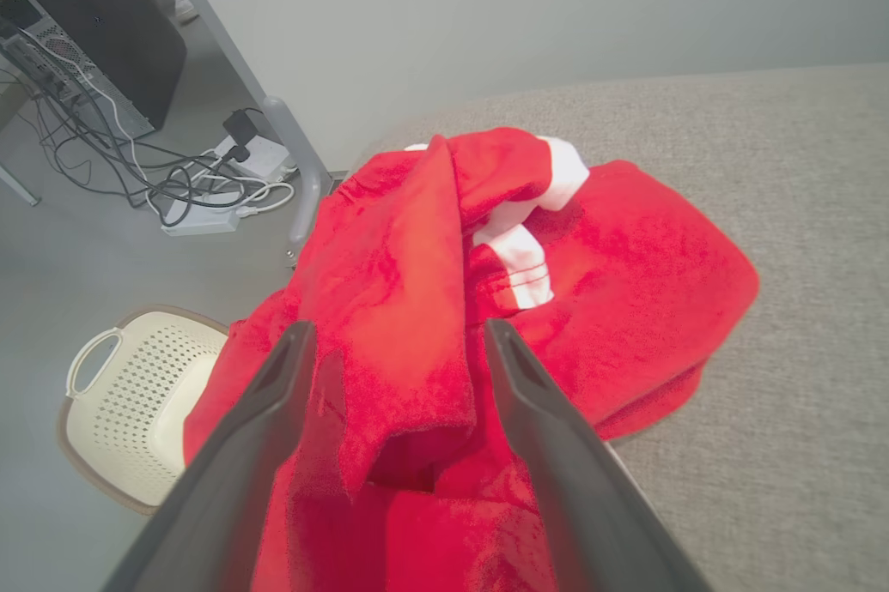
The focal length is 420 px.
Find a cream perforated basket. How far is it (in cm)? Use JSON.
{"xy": [123, 414], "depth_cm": 65.5}
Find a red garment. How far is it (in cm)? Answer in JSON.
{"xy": [474, 230], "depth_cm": 17.9}
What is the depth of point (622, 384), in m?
0.126
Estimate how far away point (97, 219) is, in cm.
113.0
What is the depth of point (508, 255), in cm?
17.6
